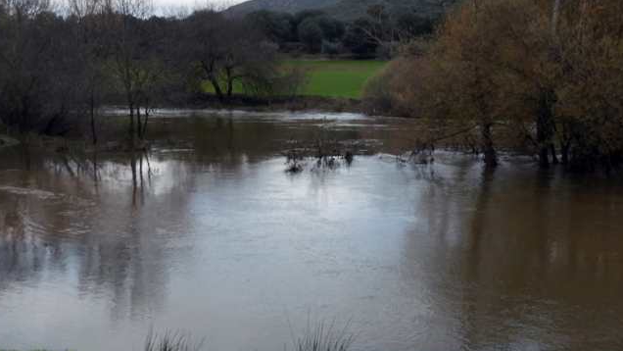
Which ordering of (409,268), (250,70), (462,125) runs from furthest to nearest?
1. (250,70)
2. (462,125)
3. (409,268)

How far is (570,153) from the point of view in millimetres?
33242

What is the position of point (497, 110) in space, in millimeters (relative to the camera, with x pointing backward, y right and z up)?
(-30859, 6831, 2390)

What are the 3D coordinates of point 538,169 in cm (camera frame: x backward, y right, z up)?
(-3273, 890, 25)

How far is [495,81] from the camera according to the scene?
3006 centimetres

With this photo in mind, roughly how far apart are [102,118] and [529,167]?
23405 millimetres

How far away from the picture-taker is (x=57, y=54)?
41879 mm

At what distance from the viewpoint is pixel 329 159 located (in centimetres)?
3425

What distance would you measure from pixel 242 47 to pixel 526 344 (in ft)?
205

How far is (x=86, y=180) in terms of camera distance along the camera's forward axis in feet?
96.6

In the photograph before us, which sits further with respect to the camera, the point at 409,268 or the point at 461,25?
the point at 461,25

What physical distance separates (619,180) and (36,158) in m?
23.2

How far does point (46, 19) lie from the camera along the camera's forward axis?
162 feet

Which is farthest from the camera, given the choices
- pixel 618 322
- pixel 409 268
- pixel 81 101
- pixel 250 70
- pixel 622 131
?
pixel 250 70

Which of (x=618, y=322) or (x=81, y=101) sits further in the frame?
(x=81, y=101)

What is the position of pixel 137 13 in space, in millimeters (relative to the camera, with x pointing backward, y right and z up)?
(-46149, -9222, 8605)

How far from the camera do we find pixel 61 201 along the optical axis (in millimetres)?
24376

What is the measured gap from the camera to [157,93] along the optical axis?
42332 millimetres

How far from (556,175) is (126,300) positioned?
20961mm

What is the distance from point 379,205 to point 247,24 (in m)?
56.0

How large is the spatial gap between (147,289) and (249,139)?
31663 millimetres

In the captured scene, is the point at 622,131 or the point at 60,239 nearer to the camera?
the point at 60,239

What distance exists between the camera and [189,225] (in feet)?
68.5
